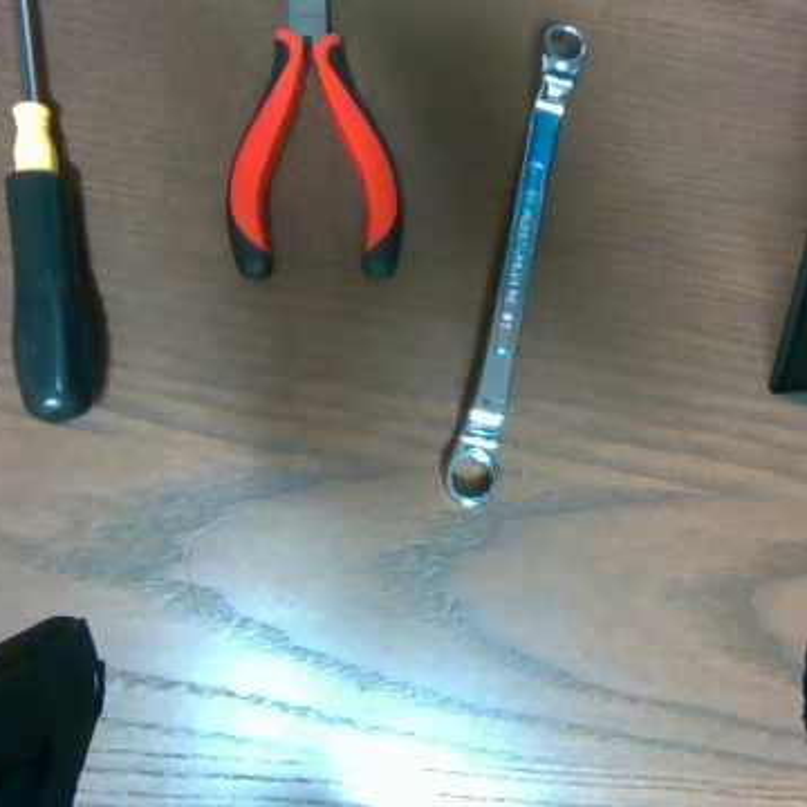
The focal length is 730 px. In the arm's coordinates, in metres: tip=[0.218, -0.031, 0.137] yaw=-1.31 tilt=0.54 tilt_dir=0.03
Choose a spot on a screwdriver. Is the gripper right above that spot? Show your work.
Screwdriver: at (54, 346)
Where the gripper would land: (390, 537)
Error right in the image ≈ -0.100 m
Error up in the image ≈ 0.058 m
Image right, in the arm's axes = (cos(yaw), sin(yaw)) = (cos(-1.31), sin(-1.31)) = (0.258, -0.966)
Image up, in the arm's axes = (-sin(yaw), cos(yaw)) = (0.966, 0.258)
Move = error right × image right + error up × image up = -0.100 × (0.258, -0.966) + 0.058 × (0.966, 0.258) = (0.030, 0.112) m
Goal = tip + move = (0.218, -0.031) + (0.030, 0.112) = (0.248, 0.081) m
Length of the move = √(0.030² + 0.112²) = 0.116 m
Lined up (within 0.02 m)? 0.116 ≥ 0.02, so no
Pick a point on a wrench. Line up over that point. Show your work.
Wrench: at (474, 458)
Where the gripper would land: (390, 537)
Error right in the image ≈ 0.027 m
Error up in the image ≈ 0.027 m
Image right, in the arm's axes = (cos(yaw), sin(yaw)) = (cos(-1.31), sin(-1.31)) = (0.258, -0.966)
Image up, in the arm's axes = (-sin(yaw), cos(yaw)) = (0.966, 0.258)
Move = error right × image right + error up × image up = 0.027 × (0.258, -0.966) + 0.027 × (0.966, 0.258) = (0.033, -0.019) m
Goal = tip + move = (0.218, -0.031) + (0.033, -0.019) = (0.251, -0.050) m
Length of the move = √(0.033² + (-0.019)²) = 0.038 m
Lined up before the move (within 0.02 m)? 0.038 ≥ 0.02, so no
